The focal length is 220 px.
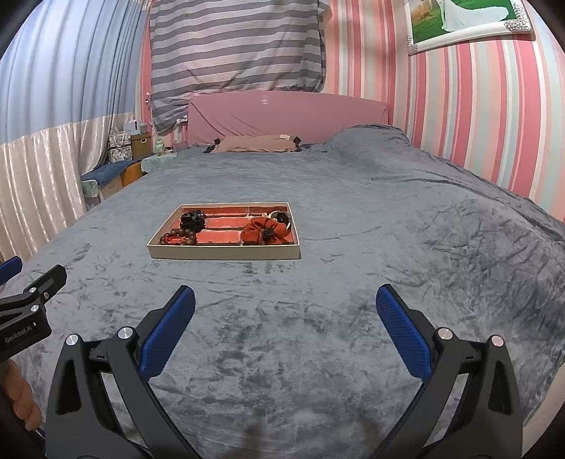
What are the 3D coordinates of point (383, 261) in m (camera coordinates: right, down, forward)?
(0.215, 0.069, 0.435)

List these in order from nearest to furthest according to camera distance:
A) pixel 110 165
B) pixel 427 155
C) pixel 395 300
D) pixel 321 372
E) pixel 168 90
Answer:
1. pixel 395 300
2. pixel 321 372
3. pixel 427 155
4. pixel 110 165
5. pixel 168 90

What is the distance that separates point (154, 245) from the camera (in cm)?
41.3

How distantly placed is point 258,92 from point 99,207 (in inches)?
67.38

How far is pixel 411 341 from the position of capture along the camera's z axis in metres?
0.071

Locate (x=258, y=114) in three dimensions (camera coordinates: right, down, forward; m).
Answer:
(-0.219, -1.064, 1.843)

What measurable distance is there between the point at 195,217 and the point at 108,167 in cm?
172.6

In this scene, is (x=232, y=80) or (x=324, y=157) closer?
(x=324, y=157)

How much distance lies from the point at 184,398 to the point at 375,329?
0.283 meters

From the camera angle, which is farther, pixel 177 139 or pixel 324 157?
pixel 177 139

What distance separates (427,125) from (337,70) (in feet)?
3.471

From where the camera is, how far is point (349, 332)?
0.294 m

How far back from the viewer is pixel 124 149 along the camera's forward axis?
167.3 centimetres

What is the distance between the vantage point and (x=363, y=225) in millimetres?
587

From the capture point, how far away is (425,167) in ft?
2.652

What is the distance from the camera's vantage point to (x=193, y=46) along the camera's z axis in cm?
144.2

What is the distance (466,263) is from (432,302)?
0.157 metres

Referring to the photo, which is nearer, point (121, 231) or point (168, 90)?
point (121, 231)

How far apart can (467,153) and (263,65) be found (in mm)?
1831

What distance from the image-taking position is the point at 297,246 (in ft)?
1.428

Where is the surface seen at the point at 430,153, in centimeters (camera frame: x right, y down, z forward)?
(110.2, -55.7, 129.7)

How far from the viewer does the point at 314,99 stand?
1803 mm

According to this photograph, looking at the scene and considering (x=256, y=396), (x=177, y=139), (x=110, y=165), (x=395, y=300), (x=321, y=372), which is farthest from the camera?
(x=177, y=139)
